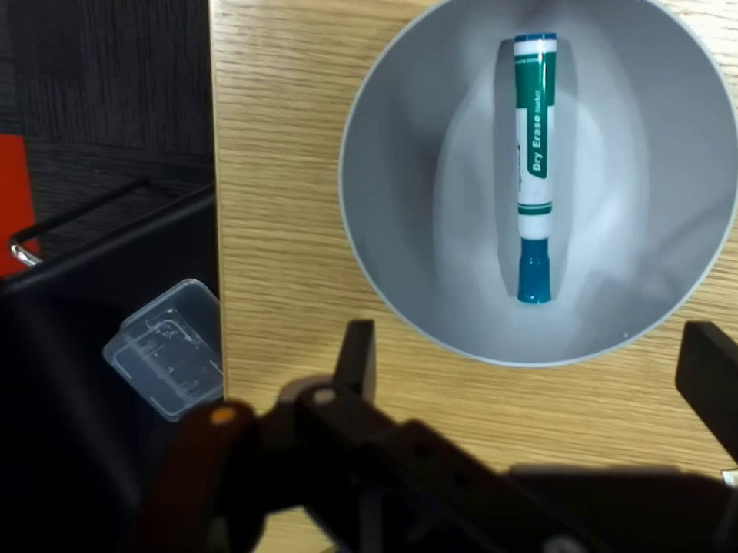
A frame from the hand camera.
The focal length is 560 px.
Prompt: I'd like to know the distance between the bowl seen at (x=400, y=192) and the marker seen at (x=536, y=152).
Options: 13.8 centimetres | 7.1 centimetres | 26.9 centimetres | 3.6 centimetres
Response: 7.1 centimetres

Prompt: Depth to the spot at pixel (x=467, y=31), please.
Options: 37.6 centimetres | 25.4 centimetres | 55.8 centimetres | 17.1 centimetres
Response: 25.4 centimetres

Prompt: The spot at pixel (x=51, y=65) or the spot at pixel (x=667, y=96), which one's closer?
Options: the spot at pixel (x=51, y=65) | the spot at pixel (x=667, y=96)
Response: the spot at pixel (x=667, y=96)

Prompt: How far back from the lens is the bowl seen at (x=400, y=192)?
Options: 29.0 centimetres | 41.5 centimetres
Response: 29.0 centimetres

